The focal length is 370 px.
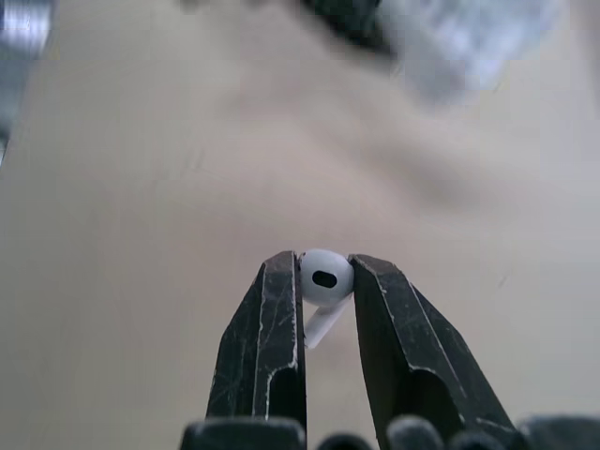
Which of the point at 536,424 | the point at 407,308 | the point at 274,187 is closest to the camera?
the point at 536,424

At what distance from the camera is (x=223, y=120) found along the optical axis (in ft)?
0.658

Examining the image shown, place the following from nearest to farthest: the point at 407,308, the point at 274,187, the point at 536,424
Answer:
1. the point at 536,424
2. the point at 407,308
3. the point at 274,187

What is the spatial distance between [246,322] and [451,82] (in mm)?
125

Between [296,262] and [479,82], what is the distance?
0.338ft

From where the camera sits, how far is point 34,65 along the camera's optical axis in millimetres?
186

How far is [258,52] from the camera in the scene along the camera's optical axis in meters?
0.218

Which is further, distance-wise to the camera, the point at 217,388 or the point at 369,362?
the point at 369,362

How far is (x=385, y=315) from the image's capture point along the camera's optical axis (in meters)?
0.069

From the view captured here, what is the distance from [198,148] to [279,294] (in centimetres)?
13.9

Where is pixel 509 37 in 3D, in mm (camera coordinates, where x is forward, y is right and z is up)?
(129, 74, 67)

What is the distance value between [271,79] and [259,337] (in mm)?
184

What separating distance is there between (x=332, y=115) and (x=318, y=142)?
2.0 cm

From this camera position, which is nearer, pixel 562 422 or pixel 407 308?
pixel 562 422

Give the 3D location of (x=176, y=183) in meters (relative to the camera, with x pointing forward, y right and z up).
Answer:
(0.184, -0.063, 0.022)

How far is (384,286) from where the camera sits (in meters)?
0.078

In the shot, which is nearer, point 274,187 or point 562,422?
point 562,422

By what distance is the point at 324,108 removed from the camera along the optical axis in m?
0.216

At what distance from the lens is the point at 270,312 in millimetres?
69

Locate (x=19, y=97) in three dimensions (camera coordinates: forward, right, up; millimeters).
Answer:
(178, -139, 64)

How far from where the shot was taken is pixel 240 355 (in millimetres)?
62

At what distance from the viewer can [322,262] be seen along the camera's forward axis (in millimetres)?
93

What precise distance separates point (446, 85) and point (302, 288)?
10.4 cm
